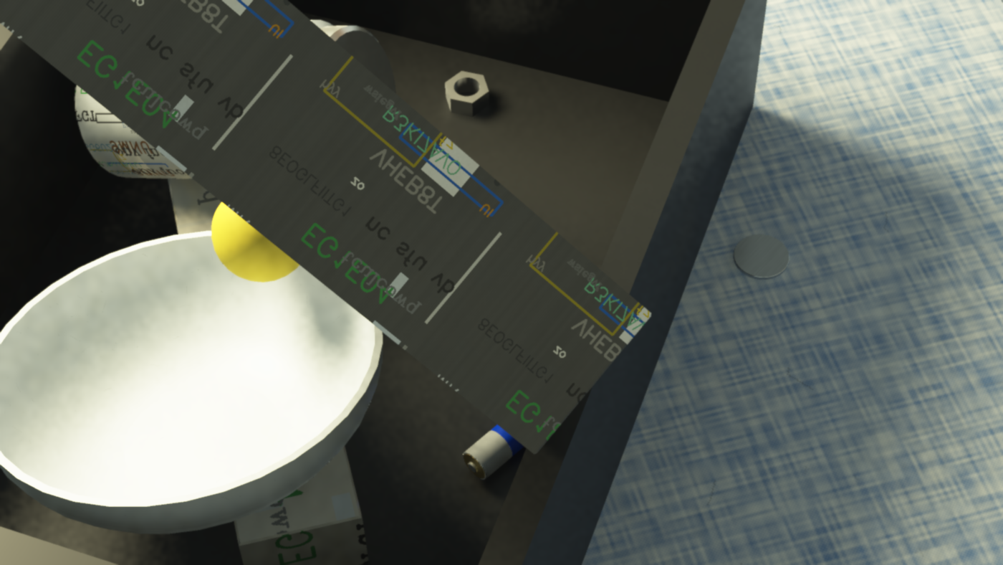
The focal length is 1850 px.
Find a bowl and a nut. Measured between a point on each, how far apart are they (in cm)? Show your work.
Bowl: pixel (178, 388), depth ≈ 75.8 cm
Nut: pixel (467, 102), depth ≈ 89.7 cm
Gap in the image plane ≈ 17.5 cm
Depth gap = 89.7 - 75.8 = 13.9 cm
Straight-line distance = √(gap in the image plane² + depth gap²) = √(17.5² + 13.9²) = 22.3 cm
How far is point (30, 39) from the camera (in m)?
0.525
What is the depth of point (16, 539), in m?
0.628
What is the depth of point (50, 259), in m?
0.854
